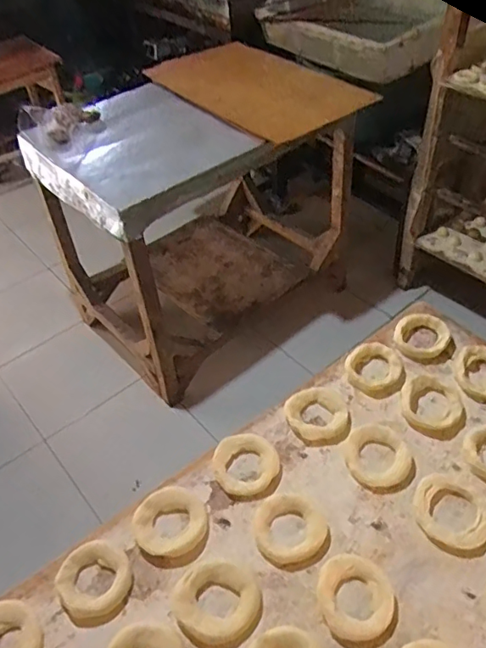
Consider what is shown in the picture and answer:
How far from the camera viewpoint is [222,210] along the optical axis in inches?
94.00

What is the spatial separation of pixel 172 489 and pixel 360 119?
6.631 feet

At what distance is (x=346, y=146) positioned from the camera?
175.6cm

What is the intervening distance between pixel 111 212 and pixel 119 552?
40.76 inches

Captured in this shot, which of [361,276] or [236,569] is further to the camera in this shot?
[361,276]

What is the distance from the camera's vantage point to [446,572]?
1.531 ft

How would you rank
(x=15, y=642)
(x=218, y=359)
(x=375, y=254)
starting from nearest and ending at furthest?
(x=15, y=642), (x=218, y=359), (x=375, y=254)

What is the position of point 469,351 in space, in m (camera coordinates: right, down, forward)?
(0.258, 0.031, 0.613)

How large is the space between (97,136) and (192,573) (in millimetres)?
1455

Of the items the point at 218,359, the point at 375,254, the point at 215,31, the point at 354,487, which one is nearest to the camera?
the point at 354,487

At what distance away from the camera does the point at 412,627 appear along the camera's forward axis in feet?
1.442

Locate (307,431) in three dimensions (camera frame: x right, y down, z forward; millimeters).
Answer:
(68, 113, 567)

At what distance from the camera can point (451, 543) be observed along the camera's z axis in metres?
0.476

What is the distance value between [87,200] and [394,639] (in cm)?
127.9

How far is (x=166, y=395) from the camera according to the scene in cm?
178.5

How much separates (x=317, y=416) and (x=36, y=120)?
1.461 meters

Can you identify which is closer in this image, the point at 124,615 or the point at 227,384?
the point at 124,615

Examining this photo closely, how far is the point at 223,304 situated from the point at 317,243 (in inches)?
17.30

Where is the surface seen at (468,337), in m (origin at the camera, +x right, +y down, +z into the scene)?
(0.271, 0.017, 0.645)

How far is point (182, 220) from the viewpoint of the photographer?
7.924 ft

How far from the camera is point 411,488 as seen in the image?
519mm

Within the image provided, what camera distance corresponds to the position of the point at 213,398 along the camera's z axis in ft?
6.148

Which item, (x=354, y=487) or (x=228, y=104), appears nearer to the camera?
(x=354, y=487)
